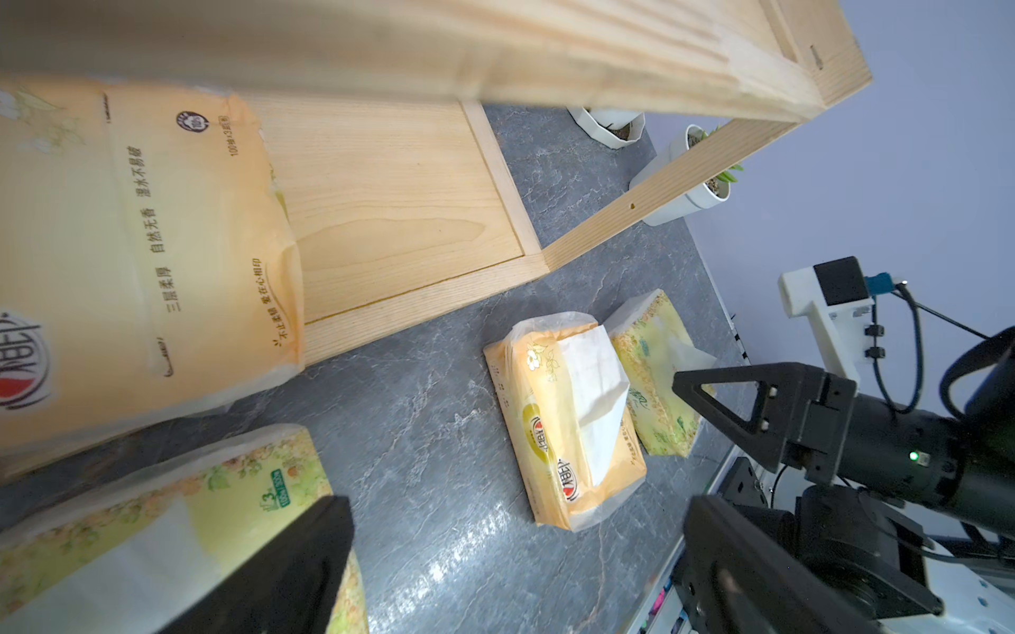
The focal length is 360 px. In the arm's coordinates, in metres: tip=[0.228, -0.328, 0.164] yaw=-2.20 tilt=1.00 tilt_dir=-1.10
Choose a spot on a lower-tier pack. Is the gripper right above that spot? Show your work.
Lower-tier pack: pixel (138, 246)
Where the gripper would land: (366, 488)
Gap right in the image ≈ -0.111 m
Gap up in the image ≈ 0.084 m
Image right, in the arm's axes = (cos(yaw), sin(yaw)) = (cos(-2.20), sin(-2.20)) = (-0.589, -0.808)
Image up, in the arm's axes = (-sin(yaw), cos(yaw)) = (0.808, -0.589)
Move = gap right · image right + gap up · image up = -0.111 · (-0.589, -0.808) + 0.084 · (0.808, -0.589) = (0.133, 0.040) m
Target = tip + move = (0.228, -0.328) + (0.133, 0.040) = (0.361, -0.288) m
Length of the move = √(0.133² + 0.040²) = 0.139 m
Lined up (within 0.02 m)? 0.139 ≥ 0.02, so no
